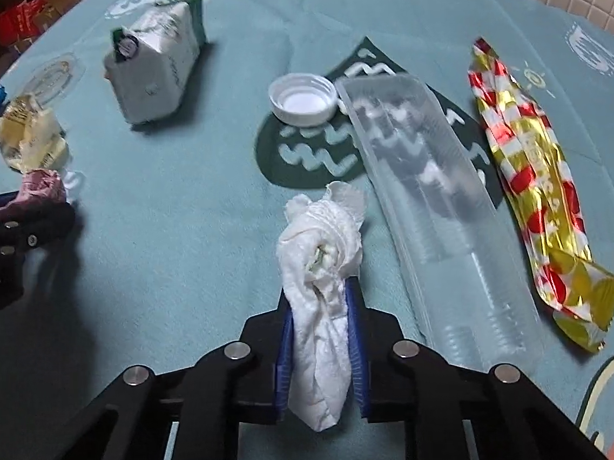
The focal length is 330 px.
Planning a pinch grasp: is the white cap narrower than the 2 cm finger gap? Nope
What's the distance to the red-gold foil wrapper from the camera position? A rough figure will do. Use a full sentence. The z-distance from the camera to the red-gold foil wrapper is 15 cm.
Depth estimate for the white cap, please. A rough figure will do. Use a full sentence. The white cap appears at a camera distance of 20 cm.
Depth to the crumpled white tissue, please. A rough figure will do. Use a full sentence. Measured from the camera, the crumpled white tissue is 11 cm away.
